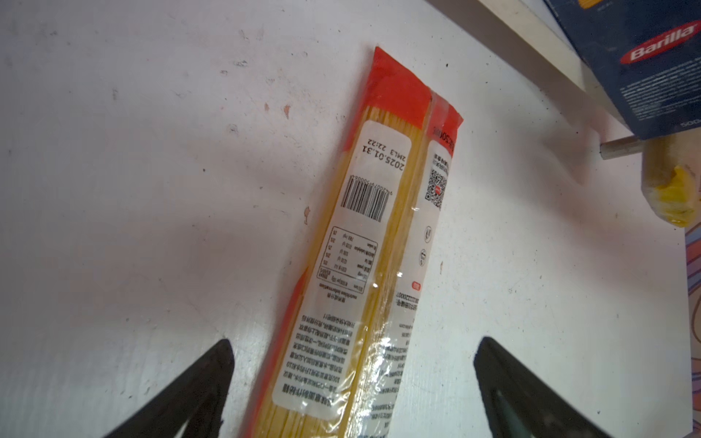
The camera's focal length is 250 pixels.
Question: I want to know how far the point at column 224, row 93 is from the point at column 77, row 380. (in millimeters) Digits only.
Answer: 146

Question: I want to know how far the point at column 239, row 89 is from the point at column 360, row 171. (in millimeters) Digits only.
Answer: 85

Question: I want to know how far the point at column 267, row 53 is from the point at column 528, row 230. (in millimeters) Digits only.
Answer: 286

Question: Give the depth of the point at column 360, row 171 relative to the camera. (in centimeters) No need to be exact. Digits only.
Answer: 15

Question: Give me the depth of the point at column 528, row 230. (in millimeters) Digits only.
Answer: 262

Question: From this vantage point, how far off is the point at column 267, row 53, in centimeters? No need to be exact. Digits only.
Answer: 15

